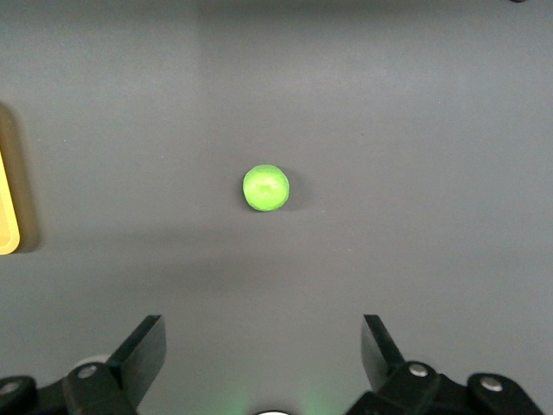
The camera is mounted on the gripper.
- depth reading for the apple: 516 mm
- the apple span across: 75 mm
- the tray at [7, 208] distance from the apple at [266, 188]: 451 mm
